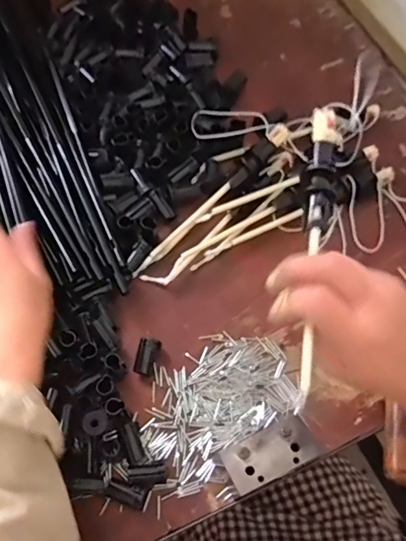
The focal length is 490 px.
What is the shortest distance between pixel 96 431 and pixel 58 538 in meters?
0.114

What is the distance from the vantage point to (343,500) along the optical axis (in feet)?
1.780

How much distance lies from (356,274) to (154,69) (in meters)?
0.417

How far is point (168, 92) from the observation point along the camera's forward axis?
609 millimetres

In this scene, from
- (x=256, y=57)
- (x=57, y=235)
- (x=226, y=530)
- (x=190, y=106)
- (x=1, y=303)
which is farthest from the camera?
(x=256, y=57)

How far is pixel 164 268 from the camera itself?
521 millimetres

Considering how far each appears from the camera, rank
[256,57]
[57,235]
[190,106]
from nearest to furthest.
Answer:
[57,235]
[190,106]
[256,57]

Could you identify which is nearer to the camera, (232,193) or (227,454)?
(227,454)

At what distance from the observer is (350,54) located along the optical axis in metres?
0.680

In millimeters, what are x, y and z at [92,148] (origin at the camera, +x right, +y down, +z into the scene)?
(-125, -132, 562)

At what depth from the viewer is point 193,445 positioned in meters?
0.434

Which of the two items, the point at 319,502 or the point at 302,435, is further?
the point at 319,502

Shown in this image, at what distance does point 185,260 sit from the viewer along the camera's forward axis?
50.2cm

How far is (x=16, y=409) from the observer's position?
0.916 feet

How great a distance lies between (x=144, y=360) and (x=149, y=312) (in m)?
0.058

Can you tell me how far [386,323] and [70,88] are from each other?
17.94 inches

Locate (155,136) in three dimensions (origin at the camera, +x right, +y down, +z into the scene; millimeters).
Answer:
(-56, -143, 569)

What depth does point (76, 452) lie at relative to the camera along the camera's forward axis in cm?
41.3

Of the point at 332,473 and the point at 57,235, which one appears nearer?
the point at 57,235

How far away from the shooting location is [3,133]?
0.510m

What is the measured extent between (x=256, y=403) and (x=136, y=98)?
37.6cm

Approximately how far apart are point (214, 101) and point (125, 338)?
0.993 ft

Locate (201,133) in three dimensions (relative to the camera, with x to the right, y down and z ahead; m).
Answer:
(-0.005, -0.147, 0.581)
